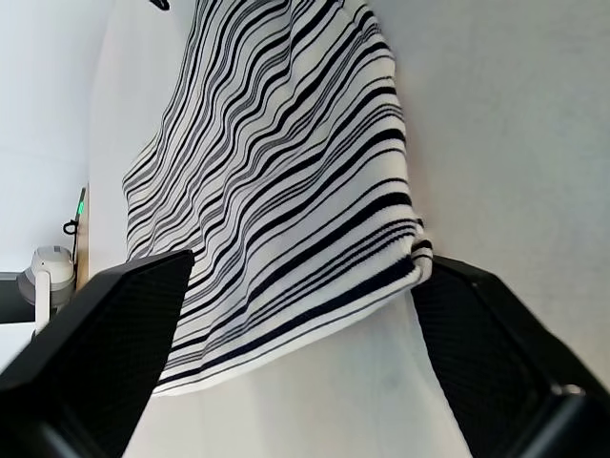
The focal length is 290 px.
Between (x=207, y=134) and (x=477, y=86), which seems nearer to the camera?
(x=477, y=86)

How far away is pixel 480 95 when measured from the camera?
9.3 centimetres

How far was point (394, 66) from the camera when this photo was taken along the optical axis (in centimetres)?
11.2

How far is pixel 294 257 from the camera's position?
0.437 feet

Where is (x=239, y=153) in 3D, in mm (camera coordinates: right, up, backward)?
(-41, 57, -179)

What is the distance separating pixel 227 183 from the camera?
0.189 metres

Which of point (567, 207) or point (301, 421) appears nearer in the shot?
point (567, 207)

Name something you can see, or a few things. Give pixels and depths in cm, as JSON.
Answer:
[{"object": "shirt", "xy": [285, 191], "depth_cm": 14.7}]

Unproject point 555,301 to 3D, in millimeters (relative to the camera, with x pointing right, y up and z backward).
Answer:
(66, -15, -76)

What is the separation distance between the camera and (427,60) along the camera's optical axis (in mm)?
106

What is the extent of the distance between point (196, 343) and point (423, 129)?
189 millimetres

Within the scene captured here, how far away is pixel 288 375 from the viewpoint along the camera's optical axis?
0.458 feet

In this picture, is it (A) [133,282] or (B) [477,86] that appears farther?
(B) [477,86]

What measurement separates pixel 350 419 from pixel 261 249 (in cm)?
8.7

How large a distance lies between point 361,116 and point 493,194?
0.189 feet

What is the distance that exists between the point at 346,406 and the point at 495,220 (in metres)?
0.090

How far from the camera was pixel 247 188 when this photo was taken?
17.0 centimetres

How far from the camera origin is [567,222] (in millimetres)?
76
